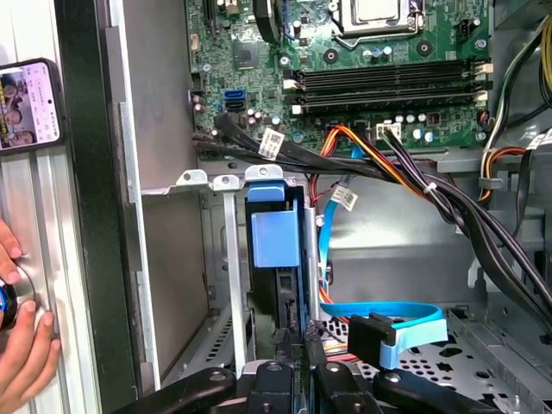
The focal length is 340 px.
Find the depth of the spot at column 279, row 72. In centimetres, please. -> Along the camera's viewing axis, the spot at column 279, row 72 is 29 cm out.
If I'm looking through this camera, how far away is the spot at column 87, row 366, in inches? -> In camera coordinates, the spot at column 87, row 366 has a depth of 14 in.
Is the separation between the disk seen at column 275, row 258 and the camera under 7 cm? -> no
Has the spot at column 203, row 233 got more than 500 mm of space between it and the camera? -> no
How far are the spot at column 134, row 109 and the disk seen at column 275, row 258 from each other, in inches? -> As the crow flies, the spot at column 134, row 109 to the disk seen at column 275, row 258 is 5 in.
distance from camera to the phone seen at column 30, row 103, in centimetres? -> From the viewpoint of this photo, the phone seen at column 30, row 103 is 32 cm away.
